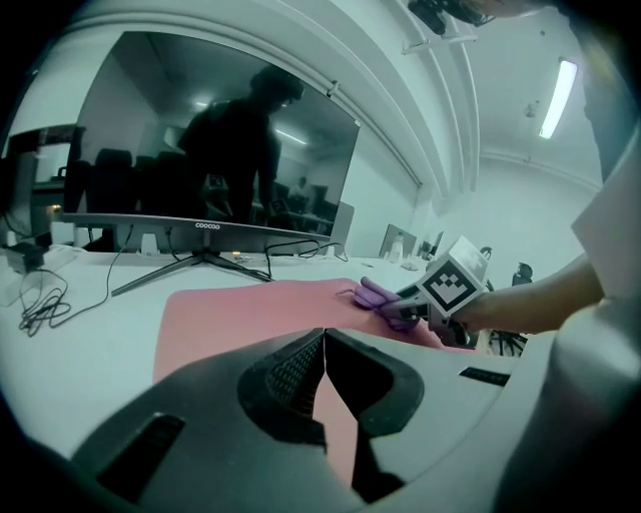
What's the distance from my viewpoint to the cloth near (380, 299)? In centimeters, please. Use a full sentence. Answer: The z-distance from the camera to the cloth near (380, 299) is 28.8 cm.
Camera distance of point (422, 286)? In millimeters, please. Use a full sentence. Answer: The distance between the lens and point (422, 286) is 179 mm.
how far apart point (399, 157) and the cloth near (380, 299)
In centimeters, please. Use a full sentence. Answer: The cloth near (380, 299) lies at a distance from point (399, 157) of about 160.2 cm.
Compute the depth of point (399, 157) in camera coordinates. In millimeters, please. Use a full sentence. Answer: Point (399, 157) has a depth from the camera of 1275 mm.
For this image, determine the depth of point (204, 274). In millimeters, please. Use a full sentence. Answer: Point (204, 274) is at a depth of 273 mm.
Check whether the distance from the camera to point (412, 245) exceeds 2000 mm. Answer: no
